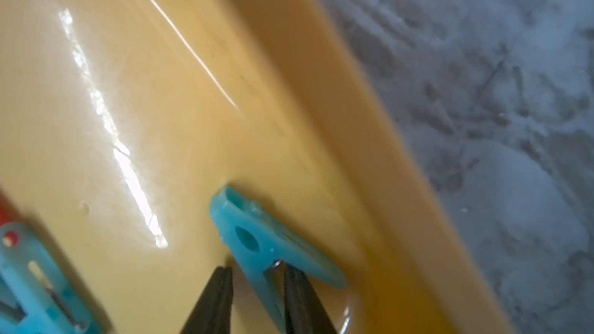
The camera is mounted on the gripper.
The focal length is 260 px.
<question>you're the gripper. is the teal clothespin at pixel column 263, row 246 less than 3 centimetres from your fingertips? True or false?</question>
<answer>True</answer>
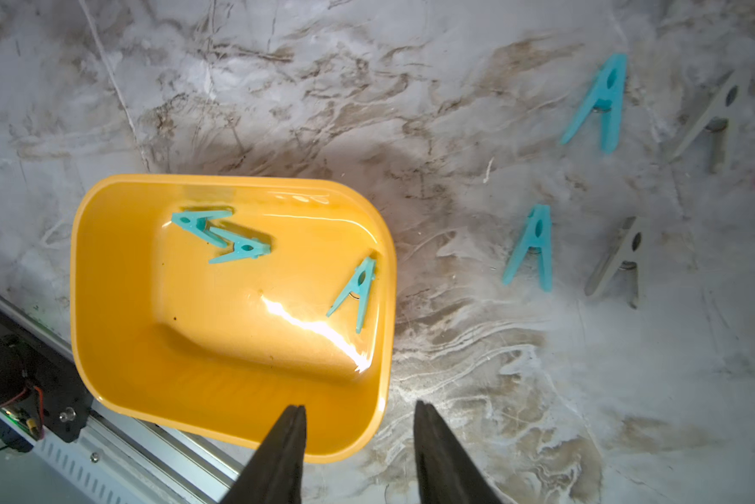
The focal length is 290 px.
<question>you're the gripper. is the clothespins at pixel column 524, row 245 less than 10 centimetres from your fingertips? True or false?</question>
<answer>False</answer>
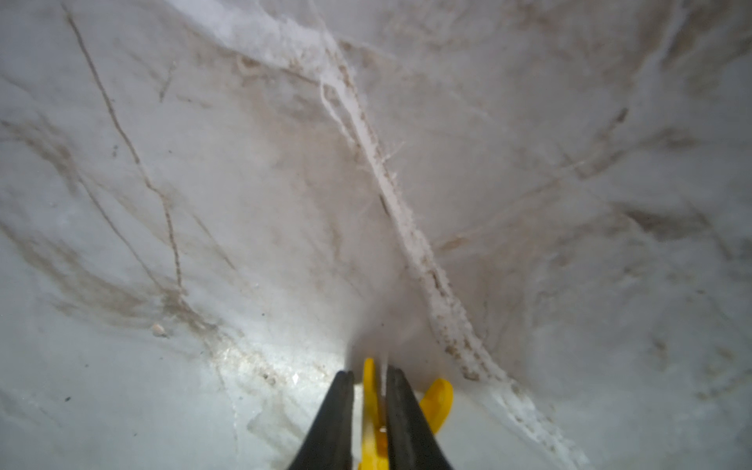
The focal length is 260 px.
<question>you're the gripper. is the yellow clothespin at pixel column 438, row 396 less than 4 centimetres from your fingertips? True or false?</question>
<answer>True</answer>
